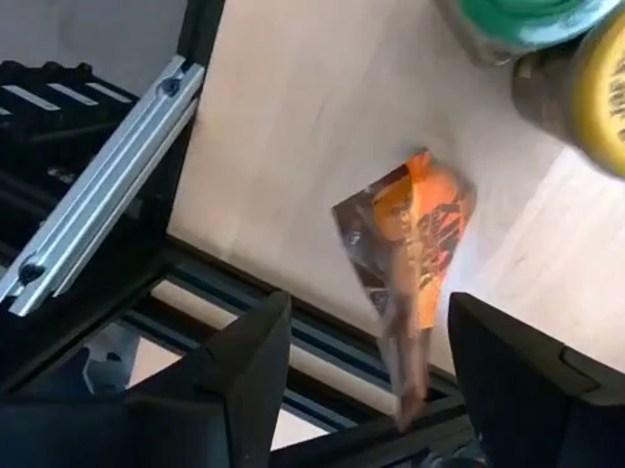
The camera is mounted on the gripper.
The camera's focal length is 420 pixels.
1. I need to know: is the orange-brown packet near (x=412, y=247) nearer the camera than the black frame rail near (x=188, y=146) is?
Yes.
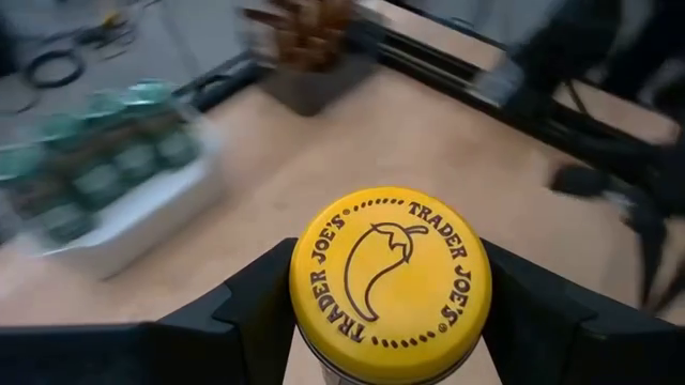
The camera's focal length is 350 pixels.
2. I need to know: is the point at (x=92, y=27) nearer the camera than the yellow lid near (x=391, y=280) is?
No.
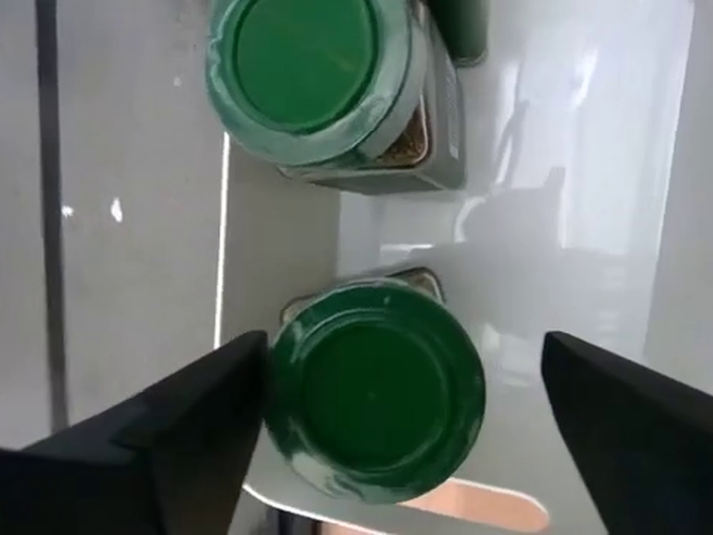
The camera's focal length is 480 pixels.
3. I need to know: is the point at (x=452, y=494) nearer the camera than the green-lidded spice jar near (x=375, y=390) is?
No.
